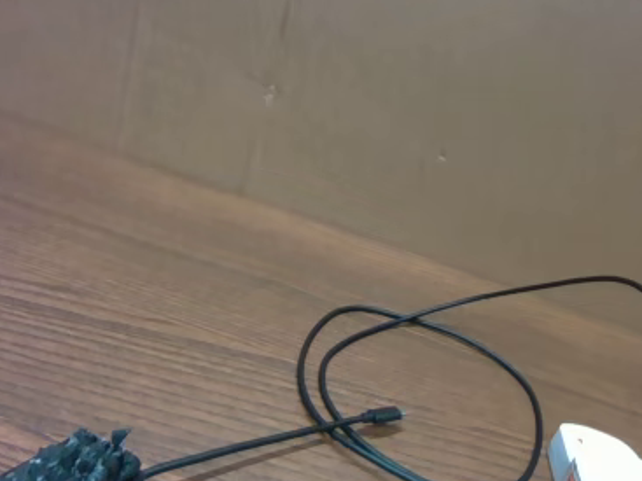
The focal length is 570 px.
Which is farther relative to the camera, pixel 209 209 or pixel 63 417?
pixel 209 209

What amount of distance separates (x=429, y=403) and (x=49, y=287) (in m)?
0.281

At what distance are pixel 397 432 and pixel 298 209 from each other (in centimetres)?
33.0

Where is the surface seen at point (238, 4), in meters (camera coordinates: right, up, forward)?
(-0.079, 0.235, 0.588)

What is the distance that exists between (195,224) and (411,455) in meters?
0.312

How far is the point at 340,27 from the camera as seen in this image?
57.3 centimetres

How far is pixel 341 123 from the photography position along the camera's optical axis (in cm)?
60.6

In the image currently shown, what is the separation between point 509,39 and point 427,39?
81 mm

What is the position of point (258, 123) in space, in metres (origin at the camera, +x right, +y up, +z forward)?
(-0.064, 0.125, 0.626)

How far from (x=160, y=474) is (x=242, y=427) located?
0.184ft

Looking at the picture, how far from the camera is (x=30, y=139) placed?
642mm

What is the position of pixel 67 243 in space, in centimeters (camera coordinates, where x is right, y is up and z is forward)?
(-19.8, -0.3, 48.0)

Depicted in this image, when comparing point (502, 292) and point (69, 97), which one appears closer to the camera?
point (502, 292)

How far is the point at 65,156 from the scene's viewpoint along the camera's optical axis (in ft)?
2.048

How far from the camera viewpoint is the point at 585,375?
49.6 centimetres

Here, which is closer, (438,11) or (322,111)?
(438,11)

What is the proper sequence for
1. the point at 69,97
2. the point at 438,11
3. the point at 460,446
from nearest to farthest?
the point at 460,446 < the point at 438,11 < the point at 69,97

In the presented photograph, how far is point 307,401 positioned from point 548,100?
15.19 inches

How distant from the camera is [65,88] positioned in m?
0.658

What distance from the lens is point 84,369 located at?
36.0 cm

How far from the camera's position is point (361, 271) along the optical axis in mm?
565

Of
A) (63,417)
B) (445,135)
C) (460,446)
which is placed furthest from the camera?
(445,135)

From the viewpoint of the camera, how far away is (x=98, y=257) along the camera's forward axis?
0.473 m
